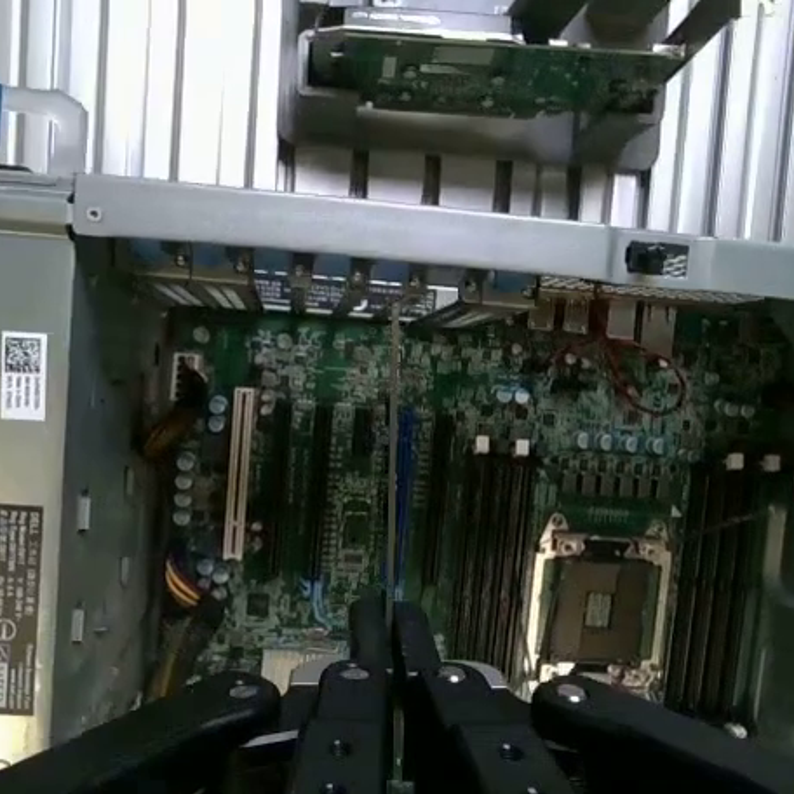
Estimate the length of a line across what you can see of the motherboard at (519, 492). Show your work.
Actual span ≈ 31.2 cm
Endpoints: (168, 474), (745, 505)
Span in pixels = √((745 - 168)² + (505 - 474)²) = 578 px
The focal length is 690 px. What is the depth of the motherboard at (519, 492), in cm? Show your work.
Distance from the camera = focal length × actual span / span in pixels = 690 × 31.2 / 578 = 37.2 cm
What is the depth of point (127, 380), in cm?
28.0
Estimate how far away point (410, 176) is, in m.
0.369
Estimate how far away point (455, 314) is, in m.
0.291
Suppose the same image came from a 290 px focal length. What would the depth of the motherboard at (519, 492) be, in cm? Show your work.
Distance from the camera = focal length × actual span / span in pixels = 290 × 31.2 / 578 = 15.7 cm
